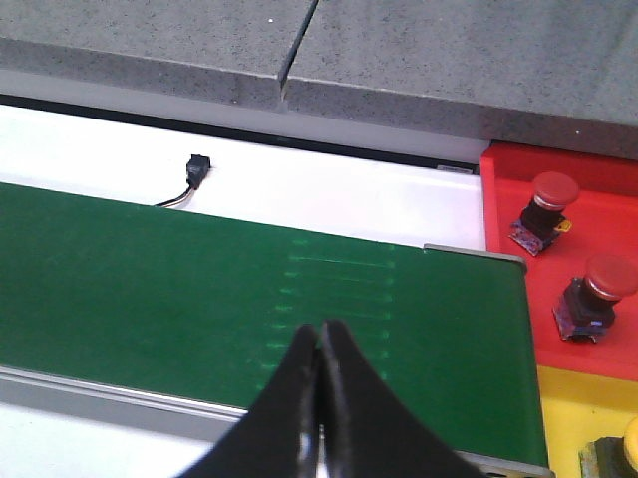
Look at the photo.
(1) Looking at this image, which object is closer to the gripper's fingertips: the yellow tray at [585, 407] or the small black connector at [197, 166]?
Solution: the yellow tray
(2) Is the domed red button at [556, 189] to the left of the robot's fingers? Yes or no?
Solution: no
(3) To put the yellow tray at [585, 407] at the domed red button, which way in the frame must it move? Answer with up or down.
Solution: up
